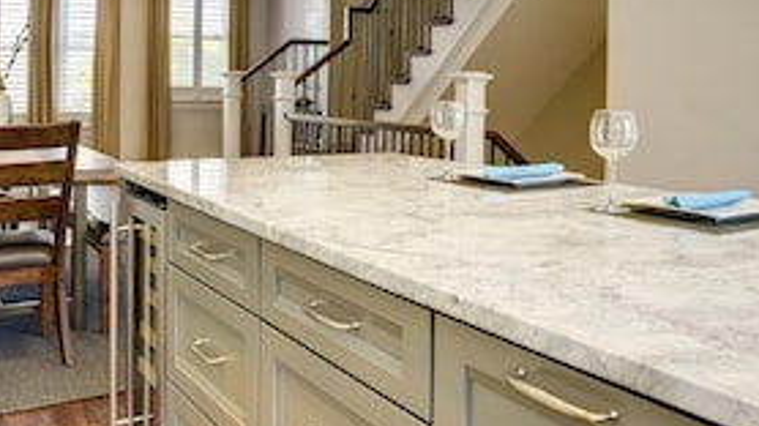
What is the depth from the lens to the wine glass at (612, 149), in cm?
196.2
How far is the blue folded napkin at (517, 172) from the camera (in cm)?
223.8
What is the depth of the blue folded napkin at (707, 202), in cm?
181.6
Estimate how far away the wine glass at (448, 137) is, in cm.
230.9
